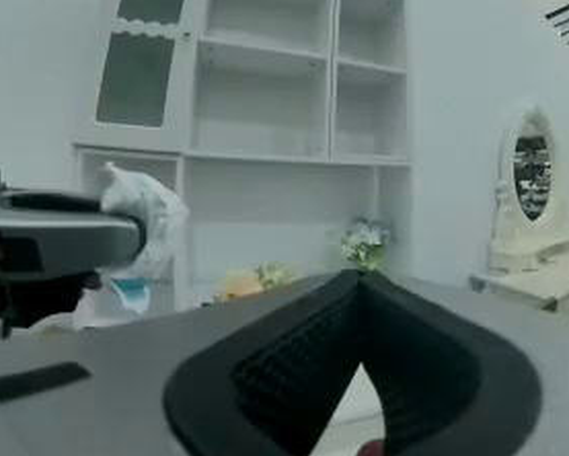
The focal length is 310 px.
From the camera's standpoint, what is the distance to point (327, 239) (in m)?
1.169

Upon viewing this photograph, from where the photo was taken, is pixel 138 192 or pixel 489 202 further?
pixel 489 202

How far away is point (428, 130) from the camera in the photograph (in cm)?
118.7

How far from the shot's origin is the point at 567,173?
4.771 ft

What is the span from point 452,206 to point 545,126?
2.750 feet

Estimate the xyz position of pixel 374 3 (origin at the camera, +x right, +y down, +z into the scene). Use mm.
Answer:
(305, -811, 896)

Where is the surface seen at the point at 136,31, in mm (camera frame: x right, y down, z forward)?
(-431, -488, 720)

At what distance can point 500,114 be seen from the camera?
127.1 centimetres

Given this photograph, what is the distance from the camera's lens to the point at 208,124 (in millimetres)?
1037

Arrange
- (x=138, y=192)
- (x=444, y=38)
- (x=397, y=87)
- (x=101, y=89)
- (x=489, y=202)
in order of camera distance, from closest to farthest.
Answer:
(x=138, y=192)
(x=101, y=89)
(x=397, y=87)
(x=444, y=38)
(x=489, y=202)

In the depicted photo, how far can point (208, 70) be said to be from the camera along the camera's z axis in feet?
3.277

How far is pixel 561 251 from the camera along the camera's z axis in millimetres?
1331

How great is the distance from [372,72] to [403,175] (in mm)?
373

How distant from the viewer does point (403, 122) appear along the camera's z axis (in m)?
0.938

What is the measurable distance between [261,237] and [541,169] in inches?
62.10

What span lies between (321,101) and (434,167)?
2.120 ft

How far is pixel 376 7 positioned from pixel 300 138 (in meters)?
0.596

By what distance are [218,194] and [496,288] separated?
122.6 cm

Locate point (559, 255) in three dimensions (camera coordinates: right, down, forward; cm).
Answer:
(144.2, 26.6, 132.8)

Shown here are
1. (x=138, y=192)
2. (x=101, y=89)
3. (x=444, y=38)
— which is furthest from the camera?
(x=444, y=38)

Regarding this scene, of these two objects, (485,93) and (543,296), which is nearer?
(543,296)

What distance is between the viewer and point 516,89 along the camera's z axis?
127.2 centimetres

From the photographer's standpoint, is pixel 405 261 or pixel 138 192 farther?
pixel 405 261
